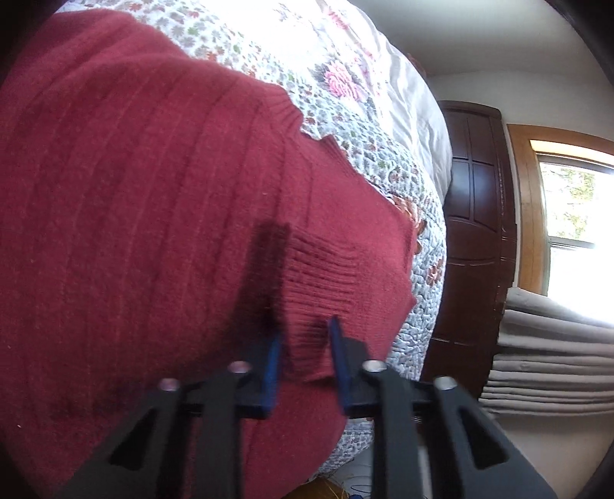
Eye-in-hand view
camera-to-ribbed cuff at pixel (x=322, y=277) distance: 13.3 cm
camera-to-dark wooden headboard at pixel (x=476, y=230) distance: 88.6 cm
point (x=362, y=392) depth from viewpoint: 7.0 cm
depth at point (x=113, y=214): 6.3 cm
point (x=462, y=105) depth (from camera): 97.2 cm
